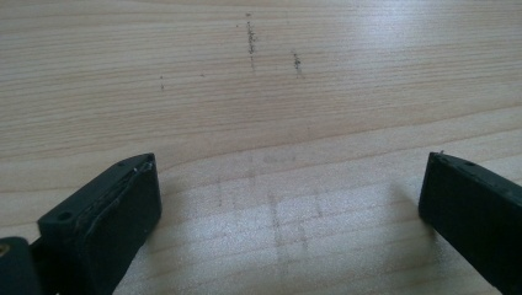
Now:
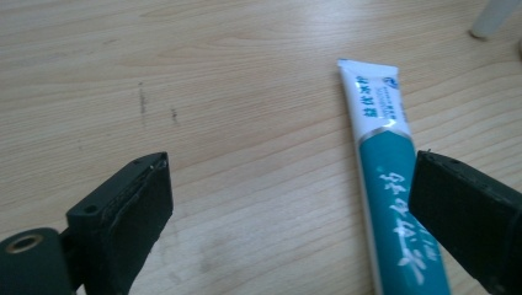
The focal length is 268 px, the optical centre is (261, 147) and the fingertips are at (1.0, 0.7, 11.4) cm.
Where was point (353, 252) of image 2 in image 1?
out of view
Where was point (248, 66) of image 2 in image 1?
[401, 12]
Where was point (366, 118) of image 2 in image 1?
out of view
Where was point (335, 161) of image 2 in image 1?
out of view
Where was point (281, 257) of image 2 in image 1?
out of view
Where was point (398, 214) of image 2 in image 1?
out of view
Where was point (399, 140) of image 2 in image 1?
out of view
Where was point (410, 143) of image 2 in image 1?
out of view
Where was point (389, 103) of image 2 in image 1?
out of view
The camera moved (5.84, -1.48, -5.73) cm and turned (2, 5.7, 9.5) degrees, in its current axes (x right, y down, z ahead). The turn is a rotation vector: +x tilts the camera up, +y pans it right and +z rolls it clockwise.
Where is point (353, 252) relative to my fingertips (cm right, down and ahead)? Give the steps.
Same point in image 1: out of view, so can't triangulate
Estimated depth: about 14.4 cm
Right of the camera = (x - centre x) * depth / focal length = (353 - 261) * 14.4 / 268 = 4.9 cm
Down from the camera = (y - centre y) * depth / focal length = (252 - 147) * 14.4 / 268 = 5.6 cm
Offset = (right, down, depth) - fingertips = (4.9, 5.6, 14.4) - (1.0, 0.7, 11.4) = (3.9, 4.9, 3.0) cm
Would closing now pinch that exact spot? no
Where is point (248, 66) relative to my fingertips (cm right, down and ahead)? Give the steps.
Same point in image 1: (401, 12)
Lens distortion: small
Corrected for the turn = (401, 12) rotated by (-2, -5.7, -9.5) degrees = (345, 11)
Shift in x = 345 - 248 = 97 px
Pixels from centre = 345 - 261 = 84 px
Depth = (focal length * move right - pixels from centre * move ahead) / shift = (268 * 5.84 - 84 * (-5.73)) / 97 = (1565.12 - (-481.32)) / 97 = 2046.44 / 97 = 21.1 cm
Right of the camera = (x - centre x) * depth / focal length = (248 - 261) * 21.1 / 268 = -1.0 cm
Down from the camera = (y - centre y) * depth / focal length = (66 - 147) * 21.1 / 268 = -6.4 cm
Offset = (right, down, depth) - fingertips = (-1.0, -6.4, 21.1) - (1.0, 0.7, 11.4) = (-2.0, -7.1, 9.7) cm
Would closing now pinch that exact spot? no
